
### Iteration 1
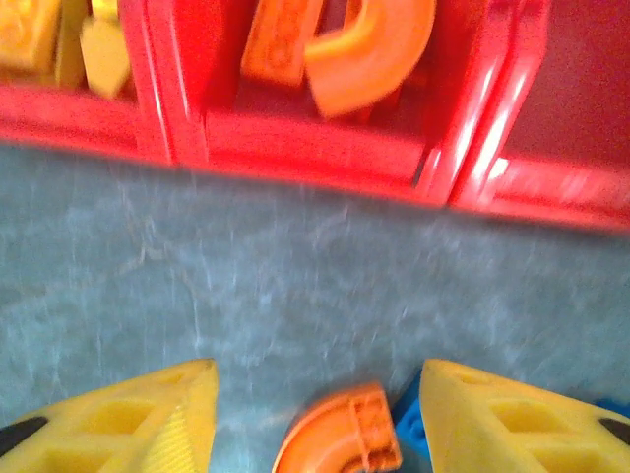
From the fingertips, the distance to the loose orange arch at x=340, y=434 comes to 3.8 in.

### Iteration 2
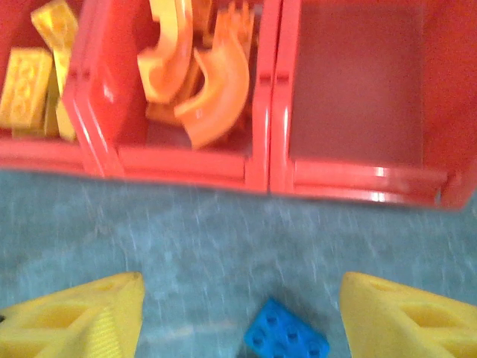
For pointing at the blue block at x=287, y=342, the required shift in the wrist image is down.

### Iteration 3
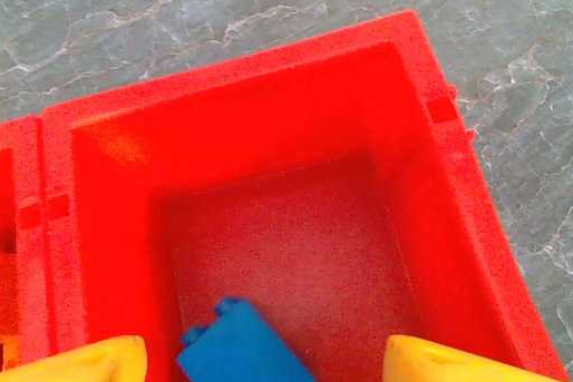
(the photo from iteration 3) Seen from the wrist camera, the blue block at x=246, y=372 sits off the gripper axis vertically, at 1.8 in down.
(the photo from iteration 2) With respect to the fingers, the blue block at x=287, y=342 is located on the right.
